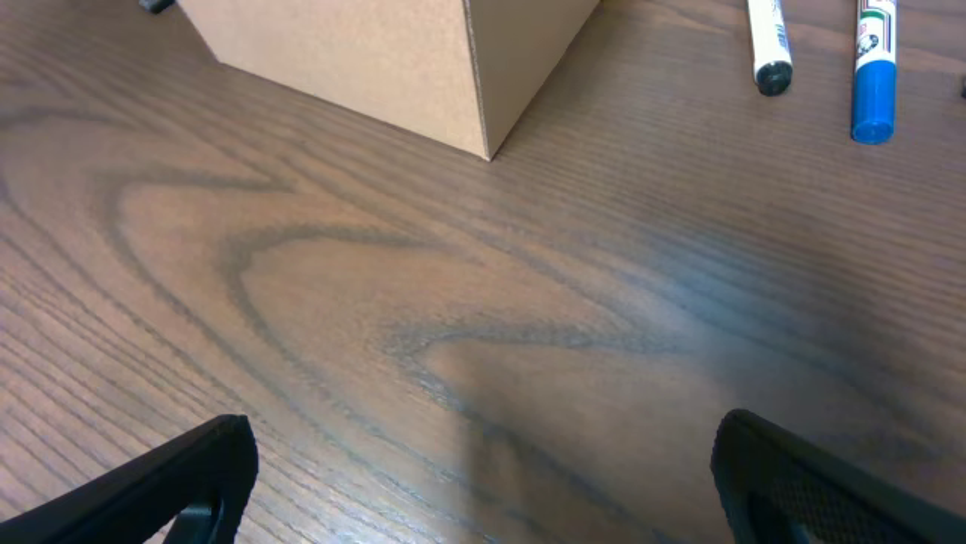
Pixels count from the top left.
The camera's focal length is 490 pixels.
Question: If the robot picked up the box @ column 438, row 65, would it need to carry it left or right to reach the blue marker @ column 873, row 103?
Answer: Right

Question: If the goal is to close the gap to the box @ column 438, row 65, should the gripper travel up or down in the image?
Answer: Up

